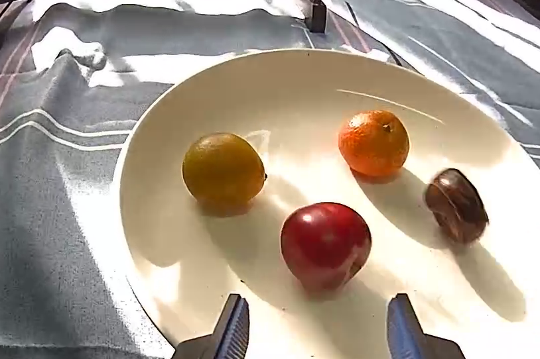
<question>To crop the yellow-green fruit @ (x=223, y=170) out of this picture while leaving the orange mandarin @ (x=373, y=142) in, which edge, left or right, should the crop come from?
(A) left
(B) right</question>
<answer>A</answer>
<question>If the dark brown fruit @ (x=456, y=205) were shoved to the right across the picture, would it head toward the middle or the edge?
(A) the edge
(B) the middle</question>
<answer>A</answer>
<question>Placing cropped thumbnails of the dark brown fruit @ (x=456, y=205) and the red plum side by side in their original left-to-right order, which would be at the left end, the dark brown fruit @ (x=456, y=205) or the red plum?
(A) the dark brown fruit
(B) the red plum</question>
<answer>B</answer>
<question>Sliding the red plum straight sideways in the image until it meets the yellow-green fruit @ (x=223, y=170), which direction would it travel: right or left?
(A) left
(B) right</question>
<answer>A</answer>
<question>If this picture were projected onto a translucent screen, which side would the orange mandarin @ (x=373, y=142) be on for someone watching from behind it: right or left?
(A) left
(B) right</question>
<answer>A</answer>
